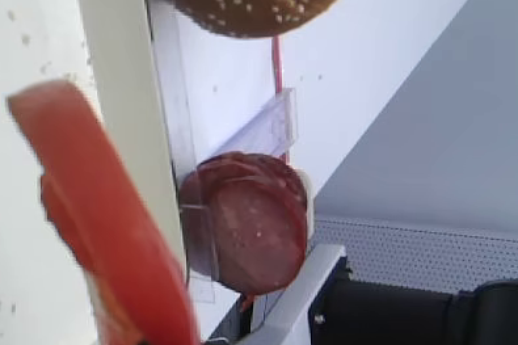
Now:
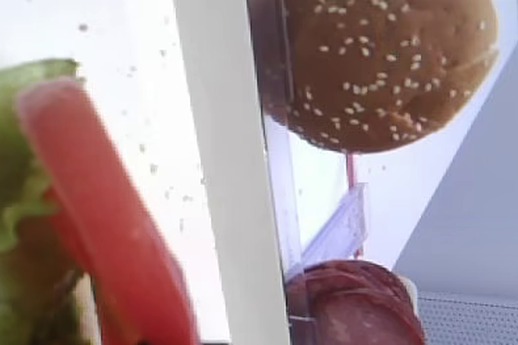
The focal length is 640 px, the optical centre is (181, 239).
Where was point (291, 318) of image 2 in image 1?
[184, 206]
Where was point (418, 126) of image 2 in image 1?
[301, 7]
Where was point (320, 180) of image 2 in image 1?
[238, 79]
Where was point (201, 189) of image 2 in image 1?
[87, 69]
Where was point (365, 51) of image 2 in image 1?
out of view
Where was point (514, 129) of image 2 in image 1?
[484, 56]
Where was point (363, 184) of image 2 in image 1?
[290, 89]
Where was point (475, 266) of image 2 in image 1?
[438, 195]
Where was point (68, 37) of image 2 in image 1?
out of view
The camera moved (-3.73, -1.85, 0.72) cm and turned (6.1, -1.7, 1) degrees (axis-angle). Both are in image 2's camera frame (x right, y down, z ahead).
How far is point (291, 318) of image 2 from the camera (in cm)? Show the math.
Same point in image 1: (184, 206)
Lens distortion: small
Without the rotation = (184, 206) rotated by (-6.1, 1.7, -1) degrees = (203, 274)
Shift in x = 203 - 291 = -88 px
Pixels from centre = 203 - 181 = 22 px
Depth = (focal length * move right - pixels from centre * move ahead) / shift = (640 * (-3.73) - 22 * 0.72) / (-88) = (-2387.2 - 15.84) / (-88) = -2403.04 / (-88) = 27.3 cm
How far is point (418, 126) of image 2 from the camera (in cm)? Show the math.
Same point in image 1: (301, 7)
Lens distortion: small
Without the rotation = (301, 7) rotated by (-6.1, 1.7, -1) degrees = (313, 78)
Shift in x = 313 - 418 = -105 px
Pixels from centre = 313 - 181 = 132 px
Depth = (focal length * move right - pixels from centre * move ahead) / shift = (640 * (-3.73) - 132 * 0.72) / (-105) = (-2387.2 - 95.04) / (-105) = -2482.24 / (-105) = 23.6 cm
